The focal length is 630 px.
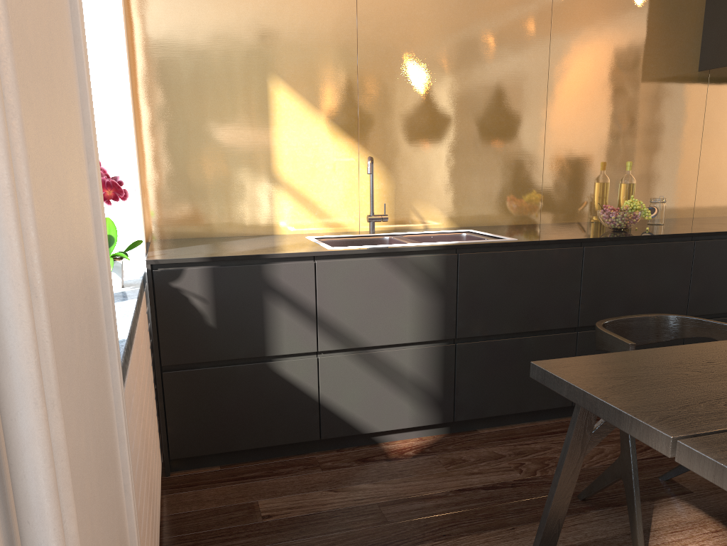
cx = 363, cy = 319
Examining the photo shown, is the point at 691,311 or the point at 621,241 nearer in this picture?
the point at 621,241

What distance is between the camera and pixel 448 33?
125 inches

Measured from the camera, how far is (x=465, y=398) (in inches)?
113

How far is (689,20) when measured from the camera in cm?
356

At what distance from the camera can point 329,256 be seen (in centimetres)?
257

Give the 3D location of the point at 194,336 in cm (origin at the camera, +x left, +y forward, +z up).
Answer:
(66, 246, -6)

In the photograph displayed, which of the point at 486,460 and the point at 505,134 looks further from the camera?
the point at 505,134

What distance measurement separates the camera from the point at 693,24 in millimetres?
3577

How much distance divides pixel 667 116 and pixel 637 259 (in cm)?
122

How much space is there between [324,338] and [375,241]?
2.32 feet

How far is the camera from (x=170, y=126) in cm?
291

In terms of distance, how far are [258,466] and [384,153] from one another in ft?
5.49

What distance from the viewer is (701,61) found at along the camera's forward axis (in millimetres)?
3624

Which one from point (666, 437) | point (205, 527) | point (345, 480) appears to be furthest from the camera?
point (345, 480)

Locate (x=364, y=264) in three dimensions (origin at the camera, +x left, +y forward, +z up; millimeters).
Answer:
(-4, 2594, 232)

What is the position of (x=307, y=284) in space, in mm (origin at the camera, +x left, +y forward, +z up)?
(226, 2543, 144)

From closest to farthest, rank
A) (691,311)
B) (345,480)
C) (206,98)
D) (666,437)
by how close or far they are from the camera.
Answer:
(666,437)
(345,480)
(206,98)
(691,311)

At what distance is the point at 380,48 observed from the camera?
3105 millimetres

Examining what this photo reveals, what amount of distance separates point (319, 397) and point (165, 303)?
0.74 metres

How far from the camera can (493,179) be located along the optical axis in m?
3.43

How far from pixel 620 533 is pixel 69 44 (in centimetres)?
210

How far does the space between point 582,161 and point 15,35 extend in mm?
3402
